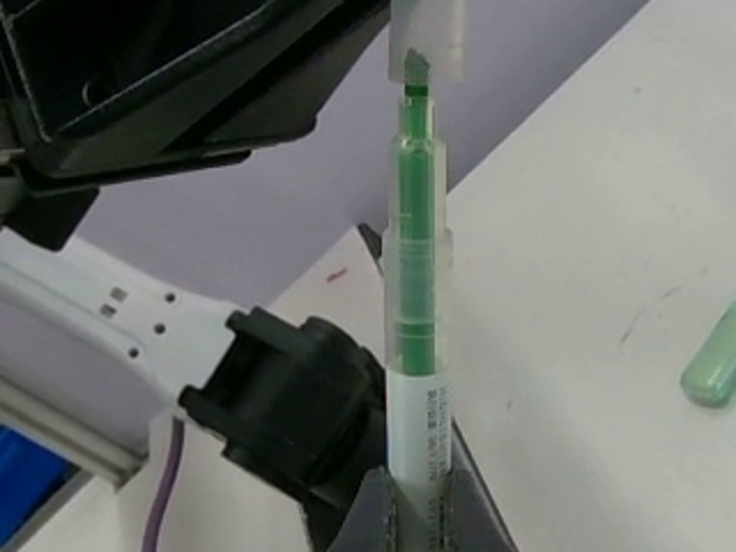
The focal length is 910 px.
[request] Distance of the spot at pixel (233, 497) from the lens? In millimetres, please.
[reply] Approx. 672 millimetres
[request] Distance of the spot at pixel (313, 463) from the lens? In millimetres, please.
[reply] Approx. 465 millimetres
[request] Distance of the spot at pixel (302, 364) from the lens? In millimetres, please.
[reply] Approx. 463 millimetres
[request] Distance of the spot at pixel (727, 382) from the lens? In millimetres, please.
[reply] Approx. 422 millimetres
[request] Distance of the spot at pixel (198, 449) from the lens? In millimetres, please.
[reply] Approx. 754 millimetres
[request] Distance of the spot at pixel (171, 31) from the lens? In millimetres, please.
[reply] Approx. 145 millimetres
